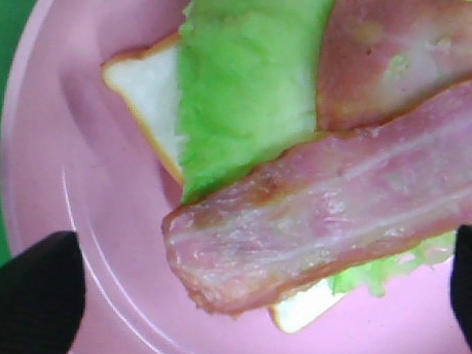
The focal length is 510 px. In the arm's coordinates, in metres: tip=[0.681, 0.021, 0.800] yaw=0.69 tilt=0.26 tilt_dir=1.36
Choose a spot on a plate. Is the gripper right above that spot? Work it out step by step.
Plate: pixel (80, 169)
Where the gripper would land: (241, 212)
Gap right in the picture: about -0.048 m
Gap up in the picture: about 0.010 m
Picture right, in the arm's axes = (cos(yaw), sin(yaw)) = (cos(0.69), sin(0.69)) = (0.771, 0.637)
Picture up, in the arm's axes = (-sin(yaw), cos(yaw)) = (-0.637, 0.771)
Move = gap right * picture right + gap up * picture up = -0.048 * (0.771, 0.637) + 0.010 * (-0.637, 0.771) = (-0.043, -0.023) m
Target = tip + move = (0.681, 0.021) + (-0.043, -0.023) = (0.638, -0.002) m
Distance to move = sqrt((-0.043)^2 + (-0.023)^2) = 0.049 m
Lined up (within 0.02 m)? 0.049 >= 0.02, so no
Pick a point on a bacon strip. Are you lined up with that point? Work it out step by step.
Bacon strip: pixel (348, 199)
Where the gripper would land: (241, 212)
Gap right in the picture: about 0.034 m
Gap up in the picture: about 0.003 m
Picture right, in the arm's axes = (cos(yaw), sin(yaw)) = (cos(0.69), sin(0.69)) = (0.771, 0.637)
Picture up, in the arm's axes = (-sin(yaw), cos(yaw)) = (-0.637, 0.771)
Move = gap right * picture right + gap up * picture up = 0.034 * (0.771, 0.637) + 0.003 * (-0.637, 0.771) = (0.024, 0.024) m
Target = tip + move = (0.681, 0.021) + (0.024, 0.024) = (0.705, 0.045) m
Distance to move = sqrt(0.024^2 + 0.024^2) = 0.034 m
Lined up (within 0.02 m)? 0.034 >= 0.02, so no
